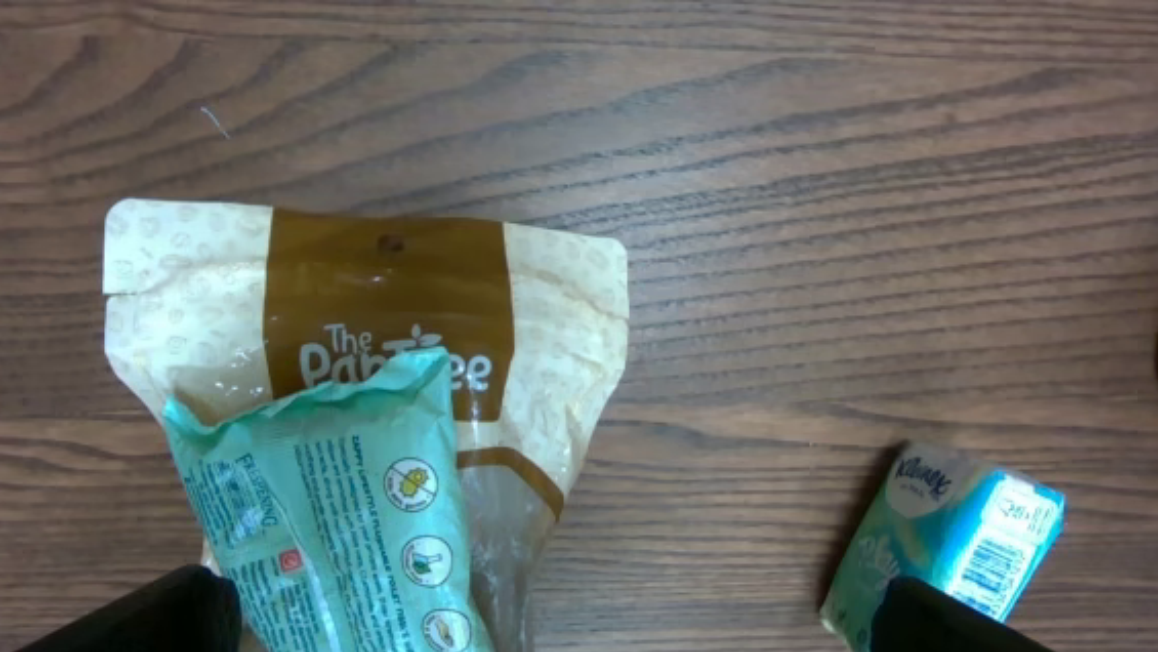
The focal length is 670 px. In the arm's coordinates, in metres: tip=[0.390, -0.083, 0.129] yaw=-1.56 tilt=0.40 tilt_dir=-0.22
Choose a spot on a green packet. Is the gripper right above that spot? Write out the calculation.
Green packet: at (322, 484)
Where the gripper would land: (512, 461)
Gap right in the image: about -0.047 m
Gap up in the image: about 0.002 m
Image right, in the arm's axes = (cos(yaw), sin(yaw)) = (cos(-1.56), sin(-1.56)) = (0.011, -1.000)
Image up, in the arm's axes = (-sin(yaw), cos(yaw)) = (1.000, 0.011)
Move = gap right * image right + gap up * image up = -0.047 * (0.011, -1.000) + 0.002 * (1.000, 0.011) = (0.001, 0.047) m
Goal = tip + move = (0.390, -0.083) + (0.001, 0.047) = (0.391, -0.036) m
Distance to move = sqrt(0.001^2 + 0.047^2) = 0.047 m
Lined up (within 0.02 m)? 0.047 >= 0.02, so no
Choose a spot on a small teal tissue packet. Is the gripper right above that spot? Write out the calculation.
Small teal tissue packet: at (960, 530)
Where the gripper would land: (512, 461)
Gap right in the image: about 0.131 m
Gap up in the image: about -0.019 m
Image right, in the arm's axes = (cos(yaw), sin(yaw)) = (cos(-1.56), sin(-1.56)) = (0.011, -1.000)
Image up, in the arm's axes = (-sin(yaw), cos(yaw)) = (1.000, 0.011)
Move = gap right * image right + gap up * image up = 0.131 * (0.011, -1.000) + (-0.019) * (1.000, 0.011) = (-0.018, -0.131) m
Goal = tip + move = (0.390, -0.083) + (-0.018, -0.131) = (0.372, -0.214) m
Distance to move = sqrt((-0.018)^2 + (-0.131)^2) = 0.132 m
Lined up (within 0.02 m)? 0.132 >= 0.02, so no
